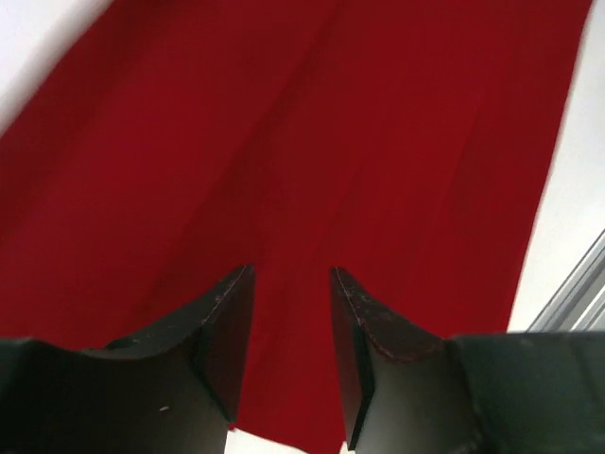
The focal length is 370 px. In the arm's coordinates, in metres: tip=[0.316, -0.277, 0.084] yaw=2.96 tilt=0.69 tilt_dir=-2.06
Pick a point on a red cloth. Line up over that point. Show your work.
Red cloth: at (301, 137)
Going straight down, the gripper lands at: (269, 238)
Offset right in the image ≈ 0.019 m
Offset up in the image ≈ 0.052 m
Image right, in the arm's axes = (cos(yaw), sin(yaw)) = (cos(2.96), sin(2.96)) = (-0.984, 0.181)
Image up, in the arm's axes = (-sin(yaw), cos(yaw)) = (-0.181, -0.984)
Move = offset right × image right + offset up × image up = 0.019 × (-0.984, 0.181) + 0.052 × (-0.181, -0.984) = (-0.028, -0.048) m
Goal = tip + move = (0.316, -0.277) + (-0.028, -0.048) = (0.288, -0.325) m
Length of the move = √((-0.028)² + (-0.048)²) = 0.056 m
Already lined up (within 0.02 m)? 0.056 ≥ 0.02, so no
